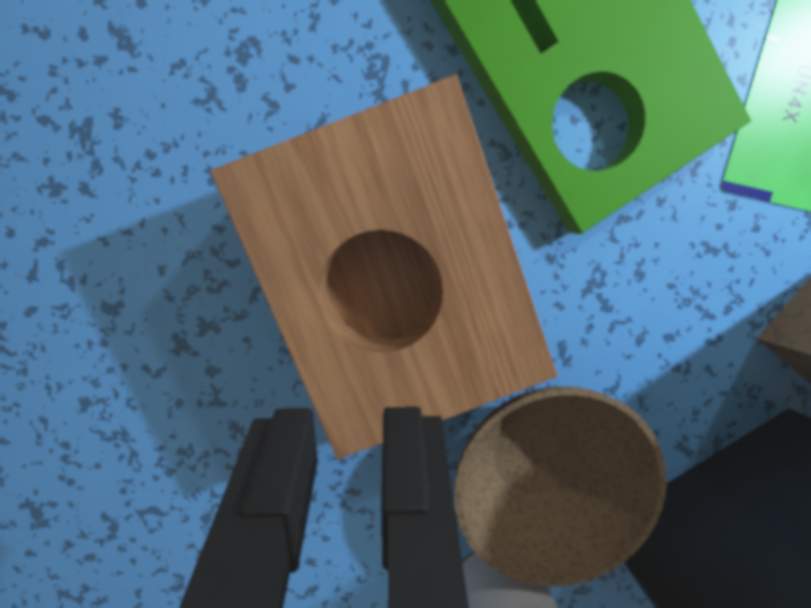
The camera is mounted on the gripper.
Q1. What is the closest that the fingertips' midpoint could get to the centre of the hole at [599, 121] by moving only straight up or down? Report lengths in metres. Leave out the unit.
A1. 0.13

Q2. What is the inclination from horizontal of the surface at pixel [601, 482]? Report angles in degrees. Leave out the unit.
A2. 48

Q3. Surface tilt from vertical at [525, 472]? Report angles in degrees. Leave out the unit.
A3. 90

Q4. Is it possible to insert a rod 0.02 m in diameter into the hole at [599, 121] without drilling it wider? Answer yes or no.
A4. Yes.

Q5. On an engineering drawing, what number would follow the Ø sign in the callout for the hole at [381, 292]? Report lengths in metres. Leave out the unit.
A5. 0.04

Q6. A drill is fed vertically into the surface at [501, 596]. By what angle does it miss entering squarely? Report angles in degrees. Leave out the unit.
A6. 89

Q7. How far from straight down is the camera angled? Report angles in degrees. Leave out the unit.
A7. 10

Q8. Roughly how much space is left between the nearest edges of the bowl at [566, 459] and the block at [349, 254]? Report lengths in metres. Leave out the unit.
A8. 0.01

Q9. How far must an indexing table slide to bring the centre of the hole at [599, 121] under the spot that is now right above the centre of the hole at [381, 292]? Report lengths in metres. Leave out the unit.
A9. 0.11

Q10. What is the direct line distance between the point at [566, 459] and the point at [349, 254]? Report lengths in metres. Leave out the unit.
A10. 0.14

